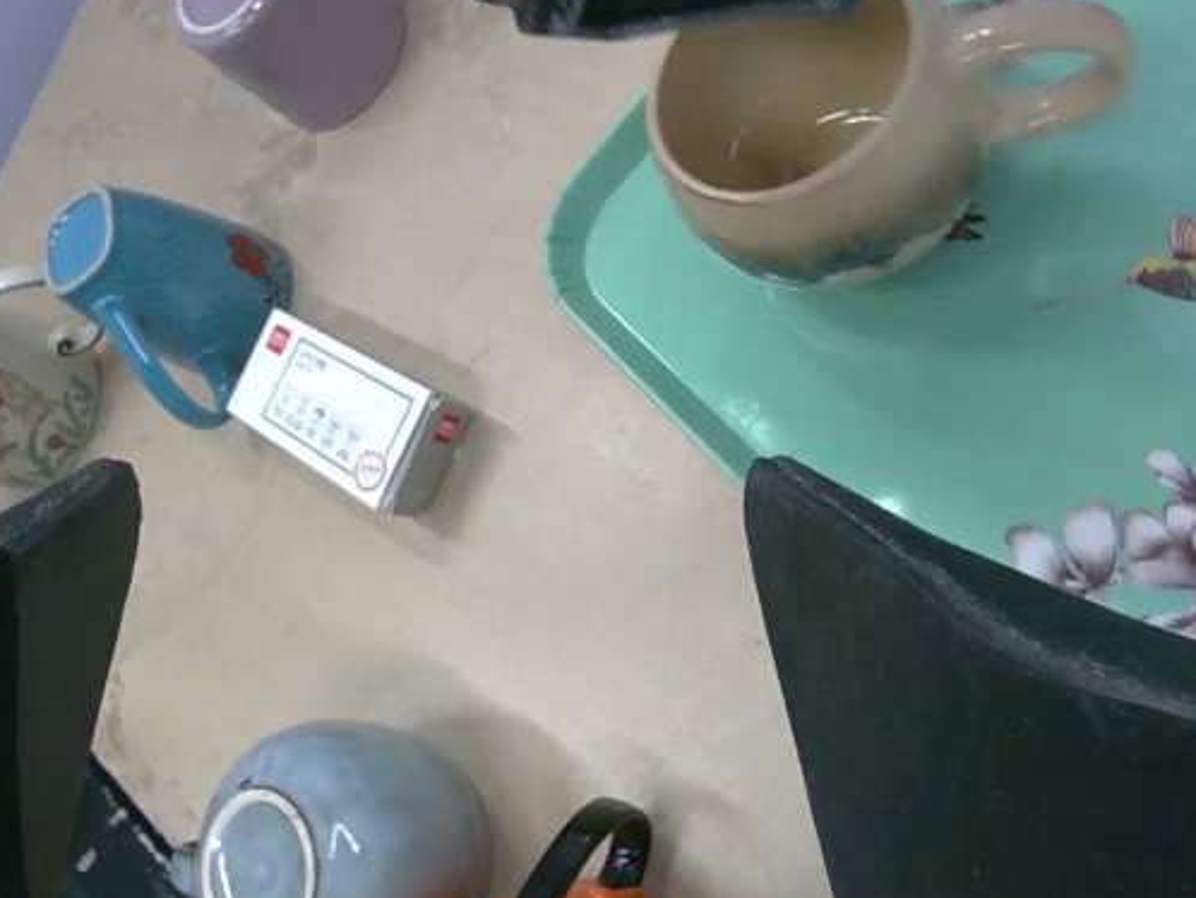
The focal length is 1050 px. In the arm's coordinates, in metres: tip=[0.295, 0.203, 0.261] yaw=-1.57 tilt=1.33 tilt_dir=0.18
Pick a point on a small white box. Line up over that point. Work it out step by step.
Small white box: at (347, 411)
Where the gripper would land: (885, 645)
Offset right in the image ≈ -0.198 m
Offset up in the image ≈ 0.108 m
Image right, in the arm's axes = (cos(yaw), sin(yaw)) = (cos(-1.57), sin(-1.57)) = (0.001, -1.000)
Image up, in the arm's axes = (-sin(yaw), cos(yaw)) = (1.000, 0.001)
Move = offset right × image right + offset up × image up = -0.198 × (0.001, -1.000) + 0.108 × (1.000, 0.001) = (0.108, 0.198) m
Target = tip + move = (0.295, 0.203) + (0.108, 0.198) = (0.403, 0.401) m
Distance to move = √(0.108² + 0.198²) = 0.226 m
Already lined up (within 0.02 m)? 0.226 ≥ 0.02, so no
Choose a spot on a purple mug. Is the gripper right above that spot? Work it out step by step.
Purple mug: at (291, 13)
Where the gripper would land: (885, 645)
Offset right in the image ≈ -0.206 m
Offset up in the image ≈ 0.297 m
Image right, in the arm's axes = (cos(yaw), sin(yaw)) = (cos(-1.57), sin(-1.57)) = (0.001, -1.000)
Image up, in the arm's axes = (-sin(yaw), cos(yaw)) = (1.000, 0.001)
Move = offset right × image right + offset up × image up = -0.206 × (0.001, -1.000) + 0.297 × (1.000, 0.001) = (0.297, 0.206) m
Target = tip + move = (0.295, 0.203) + (0.297, 0.206) = (0.592, 0.409) m
Distance to move = √(0.297² + 0.206²) = 0.361 m
Lined up (within 0.02 m)? 0.361 ≥ 0.02, so no
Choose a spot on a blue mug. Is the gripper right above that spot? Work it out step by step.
Blue mug: at (162, 282)
Where the gripper would land: (885, 645)
Offset right in the image ≈ -0.279 m
Offset up in the image ≈ 0.176 m
Image right, in the arm's axes = (cos(yaw), sin(yaw)) = (cos(-1.57), sin(-1.57)) = (0.001, -1.000)
Image up, in the arm's axes = (-sin(yaw), cos(yaw)) = (1.000, 0.001)
Move = offset right × image right + offset up × image up = -0.279 × (0.001, -1.000) + 0.176 × (1.000, 0.001) = (0.176, 0.279) m
Target = tip + move = (0.295, 0.203) + (0.176, 0.279) = (0.471, 0.482) m
Distance to move = √(0.176² + 0.279²) = 0.330 m
Lined up (within 0.02 m)? 0.330 ≥ 0.02, so no
